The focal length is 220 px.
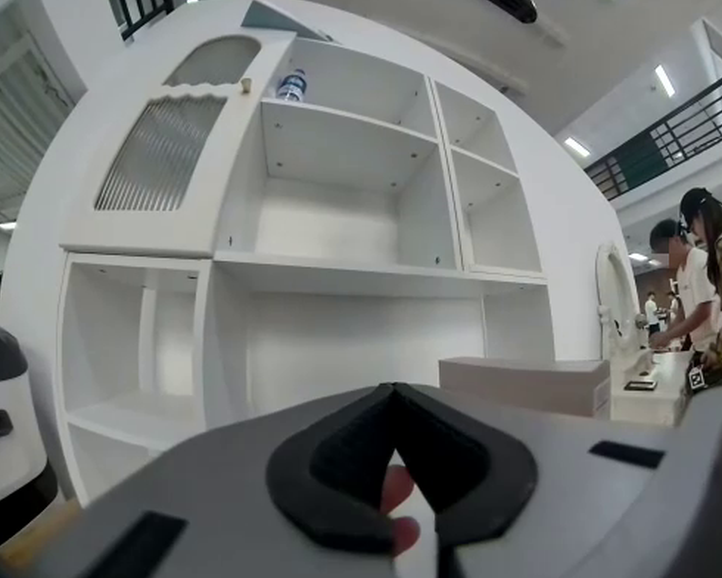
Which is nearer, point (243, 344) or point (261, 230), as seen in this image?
point (243, 344)

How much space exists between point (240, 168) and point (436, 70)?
132.2 cm

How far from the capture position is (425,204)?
0.474 m

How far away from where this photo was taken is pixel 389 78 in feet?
1.620

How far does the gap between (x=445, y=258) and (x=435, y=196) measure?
0.146 metres

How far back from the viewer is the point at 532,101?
2.716 meters

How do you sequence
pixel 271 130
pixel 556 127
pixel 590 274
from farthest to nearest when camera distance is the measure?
pixel 556 127 → pixel 590 274 → pixel 271 130

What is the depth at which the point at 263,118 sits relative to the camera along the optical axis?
0.364m

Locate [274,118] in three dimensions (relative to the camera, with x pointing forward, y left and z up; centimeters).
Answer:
(36.5, 18.3, 33.6)

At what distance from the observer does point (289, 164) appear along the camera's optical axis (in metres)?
0.504

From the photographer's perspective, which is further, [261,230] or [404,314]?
[404,314]

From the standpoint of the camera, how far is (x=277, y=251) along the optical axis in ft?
1.732

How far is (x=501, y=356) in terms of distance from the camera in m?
0.577

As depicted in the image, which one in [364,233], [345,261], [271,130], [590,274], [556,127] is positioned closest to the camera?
[345,261]

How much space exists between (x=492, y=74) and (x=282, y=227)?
16.831 ft

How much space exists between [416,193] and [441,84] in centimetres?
38.3

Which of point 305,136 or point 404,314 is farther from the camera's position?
point 404,314

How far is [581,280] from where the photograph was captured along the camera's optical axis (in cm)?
81.6

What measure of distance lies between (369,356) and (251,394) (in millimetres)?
296

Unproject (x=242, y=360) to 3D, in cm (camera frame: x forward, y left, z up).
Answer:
(42.5, 24.0, -14.6)

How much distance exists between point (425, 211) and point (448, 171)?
0.341 ft

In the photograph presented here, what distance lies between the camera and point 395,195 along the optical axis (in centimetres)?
62.6

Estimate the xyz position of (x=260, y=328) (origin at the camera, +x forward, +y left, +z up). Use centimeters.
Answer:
(50.9, 23.7, -9.3)
